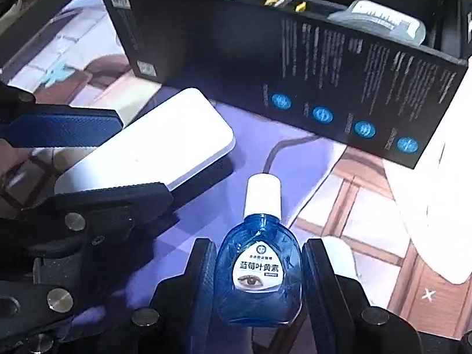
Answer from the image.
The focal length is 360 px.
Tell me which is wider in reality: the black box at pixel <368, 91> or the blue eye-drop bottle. The black box
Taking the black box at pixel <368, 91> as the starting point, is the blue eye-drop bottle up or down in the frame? Down
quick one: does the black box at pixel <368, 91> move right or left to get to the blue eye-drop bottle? Left
